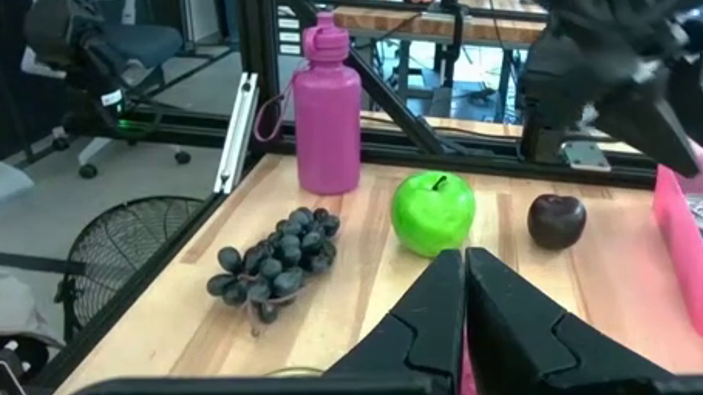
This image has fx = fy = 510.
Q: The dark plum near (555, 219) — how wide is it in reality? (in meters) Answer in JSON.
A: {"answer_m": 0.055}
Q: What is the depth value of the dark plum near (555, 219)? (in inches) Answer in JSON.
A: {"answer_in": 19.2}
